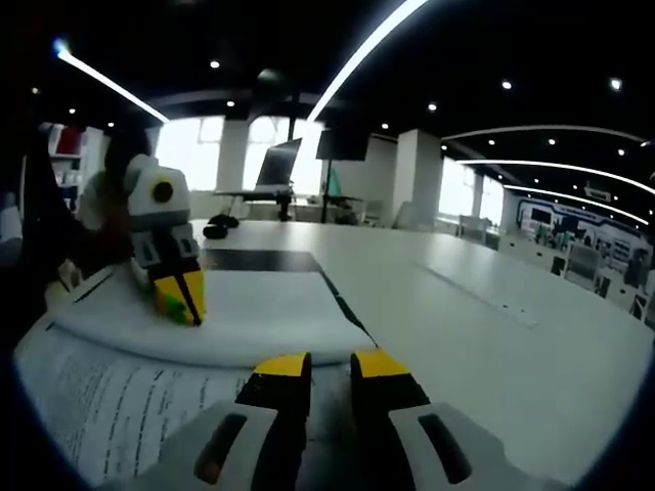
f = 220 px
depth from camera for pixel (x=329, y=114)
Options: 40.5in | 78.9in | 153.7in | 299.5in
153.7in
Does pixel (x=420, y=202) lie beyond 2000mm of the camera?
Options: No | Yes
Yes
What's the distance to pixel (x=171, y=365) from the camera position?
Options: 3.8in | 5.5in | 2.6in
3.8in
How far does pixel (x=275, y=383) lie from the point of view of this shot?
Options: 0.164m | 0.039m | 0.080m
0.080m
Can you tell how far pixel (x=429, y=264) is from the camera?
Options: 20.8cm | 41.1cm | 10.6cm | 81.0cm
41.1cm
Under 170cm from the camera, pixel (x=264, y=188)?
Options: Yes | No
Yes
